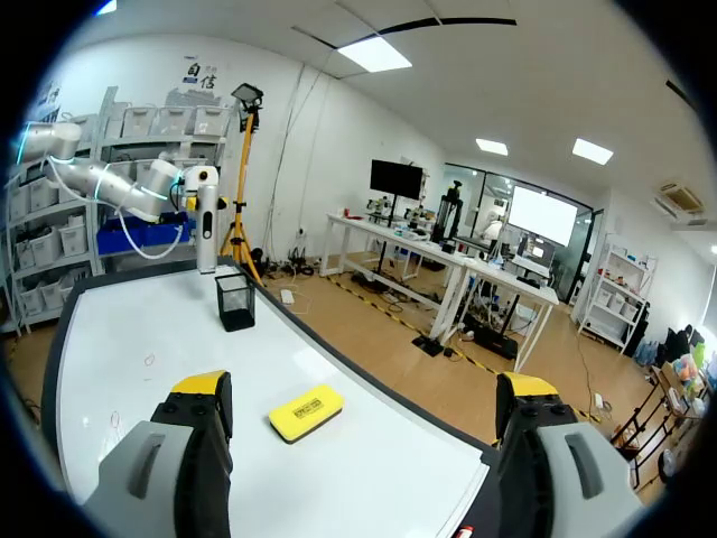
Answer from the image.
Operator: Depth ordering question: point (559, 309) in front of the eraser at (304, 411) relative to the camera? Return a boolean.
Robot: false
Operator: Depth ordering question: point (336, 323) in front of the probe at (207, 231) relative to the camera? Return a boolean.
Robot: false
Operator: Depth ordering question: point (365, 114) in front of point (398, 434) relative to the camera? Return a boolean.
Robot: false
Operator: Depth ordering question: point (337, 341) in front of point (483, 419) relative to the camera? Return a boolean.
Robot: false
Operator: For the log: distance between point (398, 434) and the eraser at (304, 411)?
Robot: 14 cm
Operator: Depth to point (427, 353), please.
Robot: 175 cm
